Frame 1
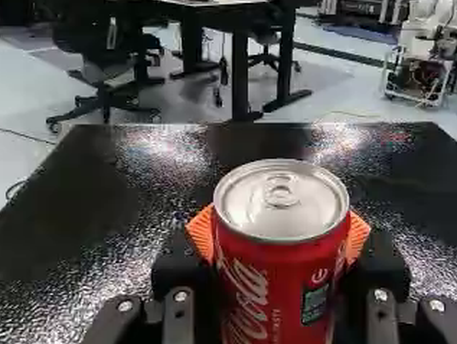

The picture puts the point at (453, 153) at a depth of 1.2 feet.
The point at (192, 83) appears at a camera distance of 10.2 feet.
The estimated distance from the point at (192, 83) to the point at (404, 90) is 6.0 feet.
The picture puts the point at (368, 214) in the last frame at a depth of 0.9 feet.
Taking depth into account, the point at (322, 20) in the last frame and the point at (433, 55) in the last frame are 12.4 feet apart.
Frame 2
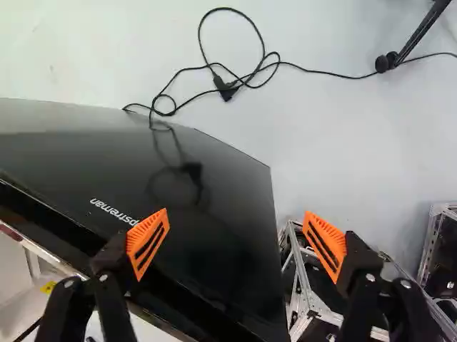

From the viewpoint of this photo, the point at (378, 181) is 2.8 feet away.
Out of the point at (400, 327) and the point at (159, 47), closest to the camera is the point at (400, 327).
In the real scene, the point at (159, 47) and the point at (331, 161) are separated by 3.4 feet, point to point.
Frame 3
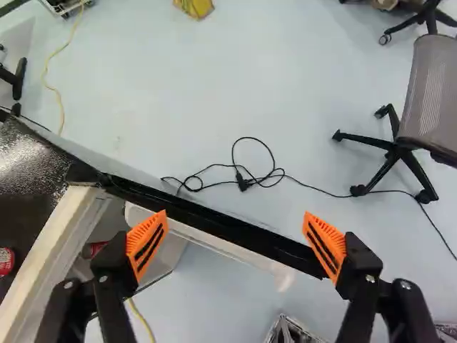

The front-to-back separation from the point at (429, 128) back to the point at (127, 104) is 3.0 feet.
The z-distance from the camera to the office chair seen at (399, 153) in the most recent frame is 3.0 feet.
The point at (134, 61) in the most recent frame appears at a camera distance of 5.1 feet.
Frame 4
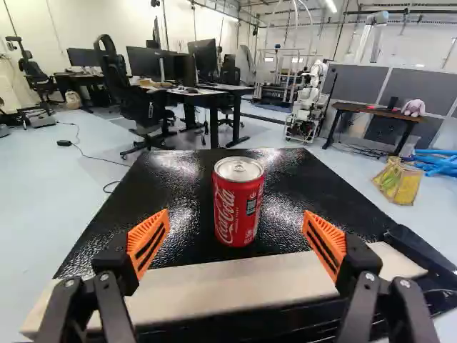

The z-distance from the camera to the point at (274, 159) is 1.5 feet.
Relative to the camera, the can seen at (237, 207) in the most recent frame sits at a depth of 0.6 feet.
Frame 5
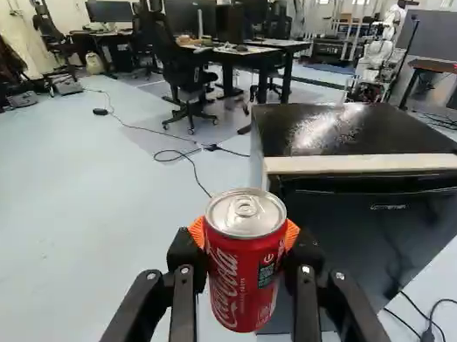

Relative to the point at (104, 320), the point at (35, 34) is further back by 11.9 feet.
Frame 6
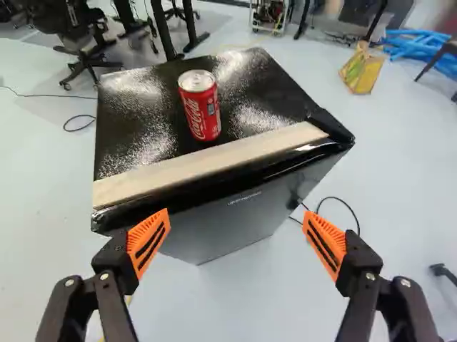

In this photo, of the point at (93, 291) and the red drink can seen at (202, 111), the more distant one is the red drink can seen at (202, 111).
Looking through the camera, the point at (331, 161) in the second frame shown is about 2.8 feet away.
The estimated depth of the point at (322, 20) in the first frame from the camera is 19.1 feet.
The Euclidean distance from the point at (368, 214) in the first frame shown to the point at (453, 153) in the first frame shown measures 0.6 feet.
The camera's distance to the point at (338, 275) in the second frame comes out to 0.4 feet.
